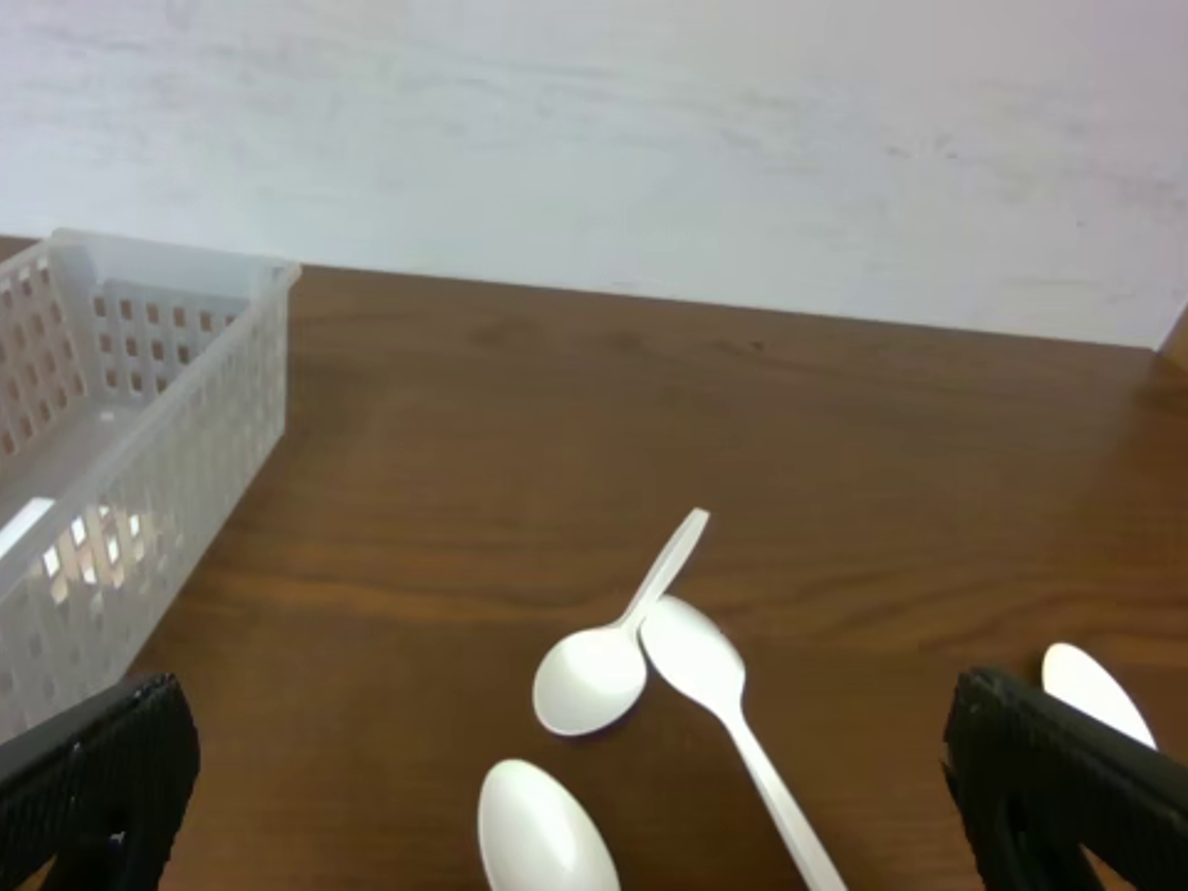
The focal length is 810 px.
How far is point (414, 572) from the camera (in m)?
0.348
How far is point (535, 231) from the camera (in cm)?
59.8
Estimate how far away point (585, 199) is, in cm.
58.7
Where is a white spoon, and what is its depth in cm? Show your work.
Pixel: (543, 850)
Endpoints: (478, 825), (592, 825)
Size in the image = 592 − 478 = 114 px
Physical size ≈ 3.6 cm
Distance = focal length × physical size / size in the image = 810 × 3.6 / 114 = 25.6 cm
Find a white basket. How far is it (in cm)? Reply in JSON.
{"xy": [75, 384], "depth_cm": 40.6}
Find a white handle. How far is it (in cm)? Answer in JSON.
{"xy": [813, 850], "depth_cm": 26.1}
